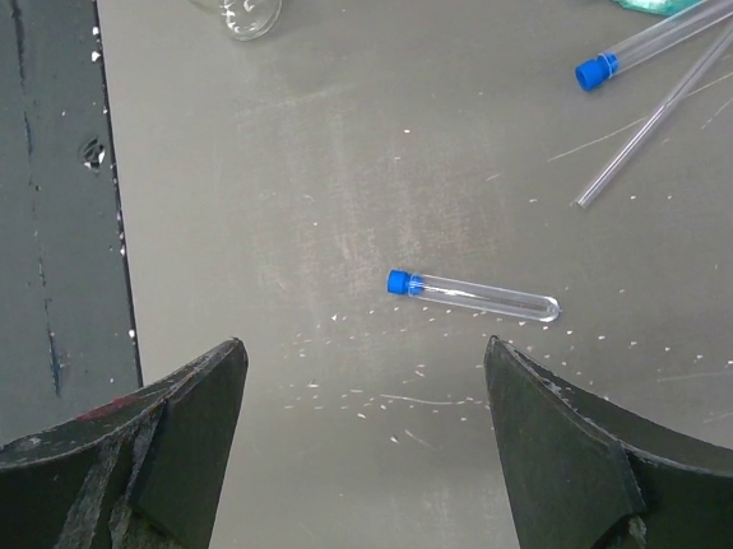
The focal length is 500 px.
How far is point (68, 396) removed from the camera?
0.327m

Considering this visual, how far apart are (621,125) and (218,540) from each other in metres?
0.325

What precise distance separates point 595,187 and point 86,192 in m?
0.311

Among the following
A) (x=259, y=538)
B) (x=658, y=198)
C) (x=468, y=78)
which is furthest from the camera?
(x=259, y=538)

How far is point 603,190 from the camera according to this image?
25.0 centimetres

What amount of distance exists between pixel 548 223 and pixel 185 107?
230 millimetres

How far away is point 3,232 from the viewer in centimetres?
34.5

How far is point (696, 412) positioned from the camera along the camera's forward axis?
234 mm

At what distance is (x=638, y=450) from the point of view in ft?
0.236

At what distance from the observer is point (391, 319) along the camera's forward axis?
27.6 centimetres

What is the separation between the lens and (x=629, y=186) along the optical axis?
9.71 inches

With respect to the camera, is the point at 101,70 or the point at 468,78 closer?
the point at 468,78

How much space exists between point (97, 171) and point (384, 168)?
0.193m

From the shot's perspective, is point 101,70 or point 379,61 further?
point 101,70

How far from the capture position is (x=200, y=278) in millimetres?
308

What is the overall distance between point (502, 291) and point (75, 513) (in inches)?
8.89

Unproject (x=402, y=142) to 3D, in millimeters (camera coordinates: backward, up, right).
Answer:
(-279, 73, 20)

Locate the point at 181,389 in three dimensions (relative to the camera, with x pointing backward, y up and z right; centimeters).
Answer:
(-10.4, -2.4, -3.8)

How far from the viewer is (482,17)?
0.886 feet

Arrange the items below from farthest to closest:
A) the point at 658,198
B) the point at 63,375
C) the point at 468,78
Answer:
the point at 63,375, the point at 468,78, the point at 658,198

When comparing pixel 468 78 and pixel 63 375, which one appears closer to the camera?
pixel 468 78

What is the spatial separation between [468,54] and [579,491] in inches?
9.68

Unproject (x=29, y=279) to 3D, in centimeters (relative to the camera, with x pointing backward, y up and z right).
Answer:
(-33.8, -0.3, -22.7)
